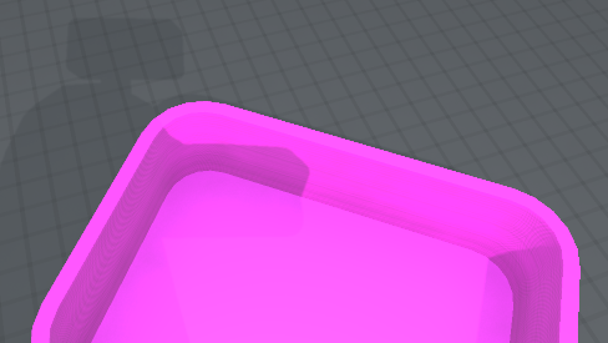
Q1. Check: the bin at pixel (307, 270) nearer than 500 millimetres to camera?
[a] No
[b] Yes
A1. [b] Yes

Q2. Seen from the camera, which is farther off, the surface at (550, 250) or the surface at (206, 176)?
[a] the surface at (550, 250)
[b] the surface at (206, 176)
A2. [b] the surface at (206, 176)

Q3. the camera and the surface at (409, 50) more than 690 millimetres apart?
[a] No
[b] Yes
A3. [a] No

Q4. Calculate the distance from the bin at pixel (307, 270) to the surface at (110, 321).
[a] 223 millimetres
[b] 420 millimetres
[c] 63 millimetres
[d] 119 millimetres
A4. [d] 119 millimetres

Q5. Report the point-to-point distance between the surface at (409, 50) and the surface at (474, 275).
[a] 192 millimetres
[b] 90 millimetres
[c] 131 millimetres
[d] 61 millimetres
A5. [a] 192 millimetres

Q6. Report the depth value at the surface at (290, 135).
[a] 320 millimetres
[b] 584 millimetres
A6. [a] 320 millimetres

